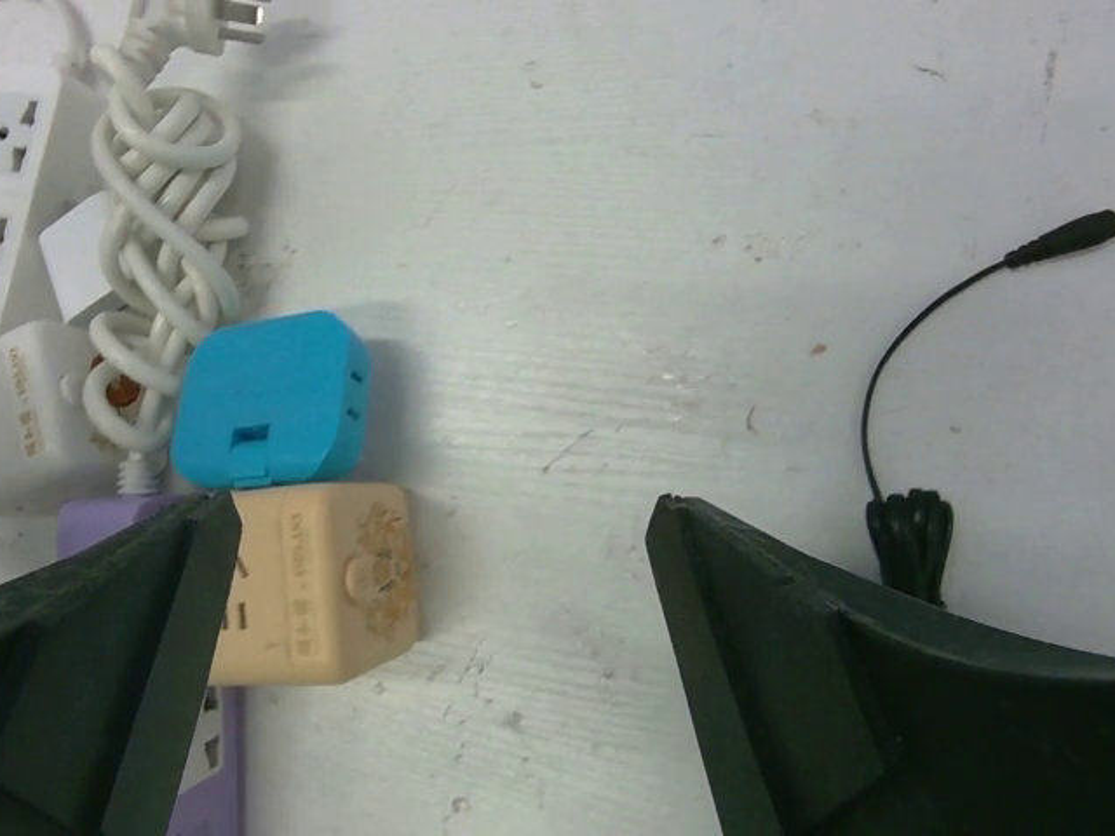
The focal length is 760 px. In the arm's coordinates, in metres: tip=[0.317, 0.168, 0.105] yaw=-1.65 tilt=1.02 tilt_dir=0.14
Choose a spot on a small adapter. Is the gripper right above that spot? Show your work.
Small adapter: pixel (23, 457)
Spot straight below the gripper: (556, 506)
Gap right in the picture: about -0.168 m
Gap up in the picture: about 0.016 m
Picture right, in the arm's axes = (cos(yaw), sin(yaw)) = (cos(-1.65), sin(-1.65)) = (-0.079, -0.997)
Picture up, in the arm's axes = (-sin(yaw), cos(yaw)) = (0.997, -0.079)
Move = gap right * picture right + gap up * picture up = -0.168 * (-0.079, -0.997) + 0.016 * (0.997, -0.079) = (0.029, 0.166) m
New position = tip + move = (0.317, 0.168) + (0.029, 0.166) = (0.346, 0.334) m
Length of the move = sqrt(0.029^2 + 0.166^2) = 0.169 m
Lined up (within 0.02 m)? 0.169 >= 0.02, so no
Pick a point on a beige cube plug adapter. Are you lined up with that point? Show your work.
Beige cube plug adapter: pixel (321, 608)
Spot straight below the gripper: (556, 506)
Gap right in the picture: about -0.053 m
Gap up in the picture: about -0.028 m
Picture right, in the arm's axes = (cos(yaw), sin(yaw)) = (cos(-1.65), sin(-1.65)) = (-0.079, -0.997)
Picture up, in the arm's axes = (-sin(yaw), cos(yaw)) = (0.997, -0.079)
Move = gap right * picture right + gap up * picture up = -0.053 * (-0.079, -0.997) + (-0.028) * (0.997, -0.079) = (-0.024, 0.055) m
New position = tip + move = (0.317, 0.168) + (-0.024, 0.055) = (0.293, 0.223) m
Length of the move = sqrt((-0.024)^2 + 0.055^2) = 0.060 m
Lined up (within 0.02 m)? 0.060 >= 0.02, so no
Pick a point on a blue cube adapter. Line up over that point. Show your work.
Blue cube adapter: pixel (274, 396)
Spot straight below the gripper: (556, 506)
Gap right in the picture: about -0.082 m
Gap up in the picture: about 0.035 m
Picture right, in the arm's axes = (cos(yaw), sin(yaw)) = (cos(-1.65), sin(-1.65)) = (-0.079, -0.997)
Picture up, in the arm's axes = (-sin(yaw), cos(yaw)) = (0.997, -0.079)
Move = gap right * picture right + gap up * picture up = -0.082 * (-0.079, -0.997) + 0.035 * (0.997, -0.079) = (0.041, 0.079) m
New position = tip + move = (0.317, 0.168) + (0.041, 0.079) = (0.358, 0.247) m
Length of the move = sqrt(0.041^2 + 0.079^2) = 0.089 m
Already lined up (within 0.02 m)? 0.089 >= 0.02, so no
